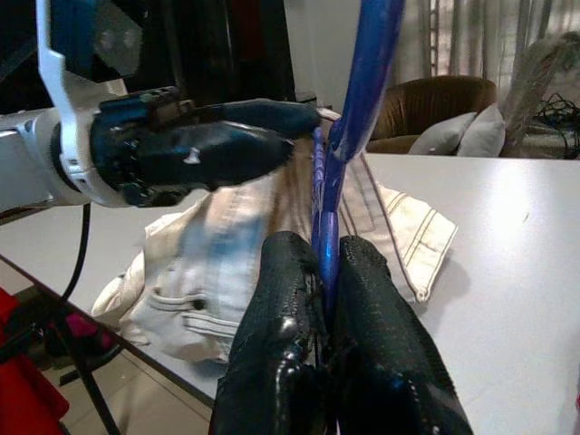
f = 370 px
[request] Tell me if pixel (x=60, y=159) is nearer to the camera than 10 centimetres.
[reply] no
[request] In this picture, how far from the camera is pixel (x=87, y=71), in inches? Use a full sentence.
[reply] From the lens, pixel (x=87, y=71) is about 6.8 inches away.
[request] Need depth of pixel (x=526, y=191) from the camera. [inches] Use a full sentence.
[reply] Seen from the camera, pixel (x=526, y=191) lies at a depth of 21.7 inches.
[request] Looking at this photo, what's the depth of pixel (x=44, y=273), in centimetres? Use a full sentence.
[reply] From the viewpoint of this photo, pixel (x=44, y=273) is 53.2 centimetres away.
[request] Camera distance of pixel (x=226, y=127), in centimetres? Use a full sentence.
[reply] Pixel (x=226, y=127) appears at a camera distance of 15.7 centimetres.
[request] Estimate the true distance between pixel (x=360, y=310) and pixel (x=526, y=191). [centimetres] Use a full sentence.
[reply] From pixel (x=360, y=310) to pixel (x=526, y=191) it is 59.8 centimetres.
